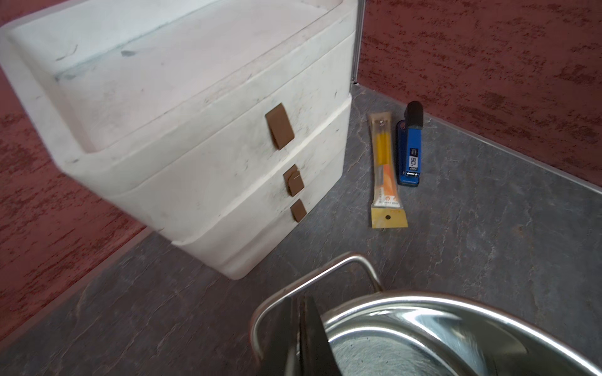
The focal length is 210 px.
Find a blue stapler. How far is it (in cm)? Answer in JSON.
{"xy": [408, 128], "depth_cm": 38.1}
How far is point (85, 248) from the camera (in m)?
0.351
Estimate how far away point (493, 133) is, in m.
0.459
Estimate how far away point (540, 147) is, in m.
0.418
